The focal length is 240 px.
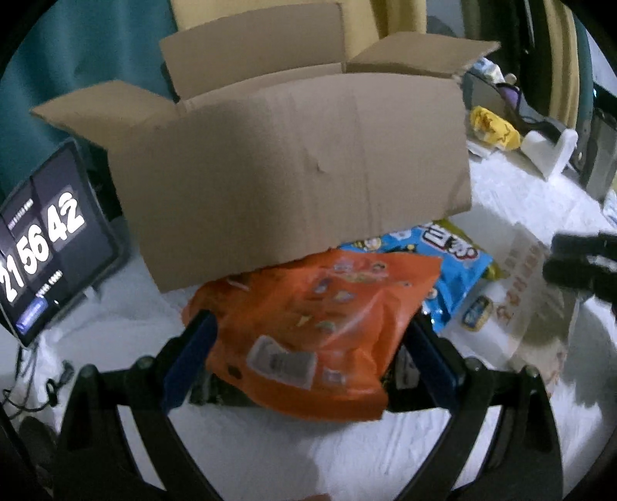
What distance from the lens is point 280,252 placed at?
0.491 ft

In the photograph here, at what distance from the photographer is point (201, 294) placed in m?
0.151

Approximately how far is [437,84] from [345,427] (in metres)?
0.232

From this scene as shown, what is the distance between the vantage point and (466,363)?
64 millimetres

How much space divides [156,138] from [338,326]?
0.137m

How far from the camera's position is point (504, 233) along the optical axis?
17.2cm

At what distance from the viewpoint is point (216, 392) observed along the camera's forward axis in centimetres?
11.5

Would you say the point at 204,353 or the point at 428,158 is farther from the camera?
the point at 428,158

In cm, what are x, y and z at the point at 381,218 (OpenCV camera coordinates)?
(5.0, -2.1, 15.5)

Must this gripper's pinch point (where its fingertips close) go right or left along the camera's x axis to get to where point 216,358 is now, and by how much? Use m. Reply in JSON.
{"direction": "left", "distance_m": 0.048}

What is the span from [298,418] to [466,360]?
0.094m

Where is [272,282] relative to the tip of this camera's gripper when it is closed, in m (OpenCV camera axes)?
(-0.020, -0.015, 0.009)

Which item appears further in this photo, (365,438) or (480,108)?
(480,108)

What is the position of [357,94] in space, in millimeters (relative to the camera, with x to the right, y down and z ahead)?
(30, -92, 117)

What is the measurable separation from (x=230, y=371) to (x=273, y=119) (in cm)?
13.4

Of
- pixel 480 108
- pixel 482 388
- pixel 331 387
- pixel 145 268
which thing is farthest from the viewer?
pixel 480 108

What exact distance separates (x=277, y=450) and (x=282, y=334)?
0.243 ft

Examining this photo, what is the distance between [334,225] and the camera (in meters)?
0.149

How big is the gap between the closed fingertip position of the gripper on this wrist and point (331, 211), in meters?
0.062

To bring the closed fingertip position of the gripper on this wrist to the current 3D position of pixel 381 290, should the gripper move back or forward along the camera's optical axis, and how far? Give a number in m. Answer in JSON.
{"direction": "back", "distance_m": 0.028}

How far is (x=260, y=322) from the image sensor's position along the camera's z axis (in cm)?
11.1

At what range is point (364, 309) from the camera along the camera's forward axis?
9.7 centimetres

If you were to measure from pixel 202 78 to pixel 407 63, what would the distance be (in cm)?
27.0

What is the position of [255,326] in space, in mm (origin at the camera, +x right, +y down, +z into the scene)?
(-25, 38, 109)

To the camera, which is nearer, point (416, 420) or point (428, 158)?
point (416, 420)

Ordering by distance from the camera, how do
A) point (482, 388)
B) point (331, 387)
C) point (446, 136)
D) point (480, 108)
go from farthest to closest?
point (480, 108)
point (446, 136)
point (331, 387)
point (482, 388)

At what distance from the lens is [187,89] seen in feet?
0.825
